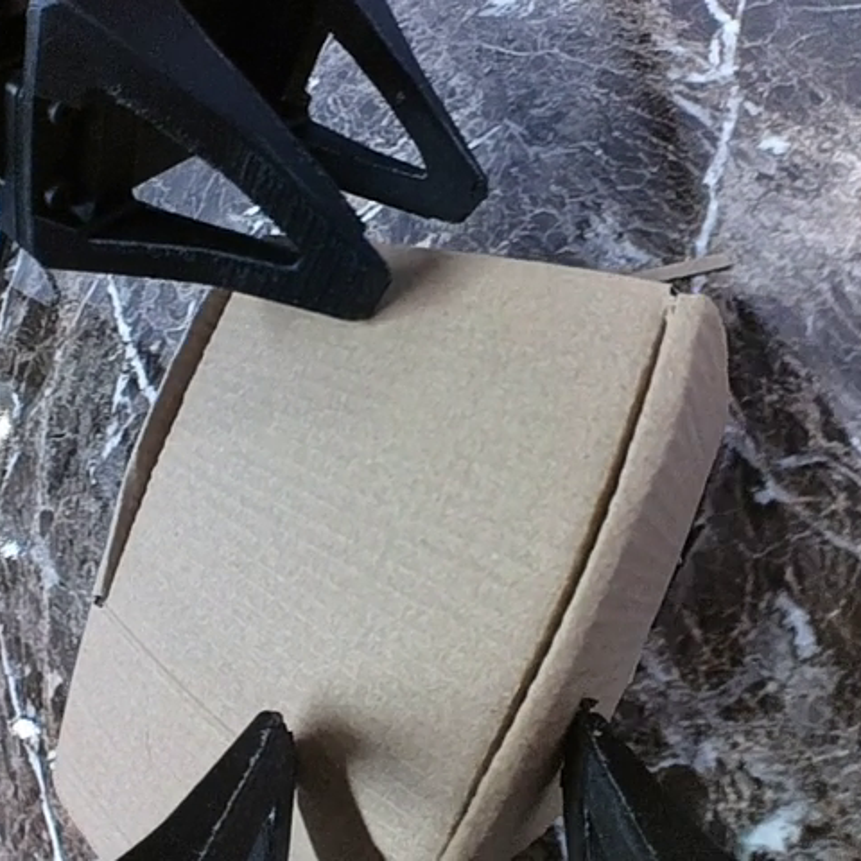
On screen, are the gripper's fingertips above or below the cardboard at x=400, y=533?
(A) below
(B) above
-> A
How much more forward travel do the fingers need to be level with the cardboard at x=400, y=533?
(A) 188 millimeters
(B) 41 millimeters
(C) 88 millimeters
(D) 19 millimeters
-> D
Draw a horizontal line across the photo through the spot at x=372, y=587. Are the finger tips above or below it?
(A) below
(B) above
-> A
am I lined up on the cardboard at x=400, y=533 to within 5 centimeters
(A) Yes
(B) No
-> A
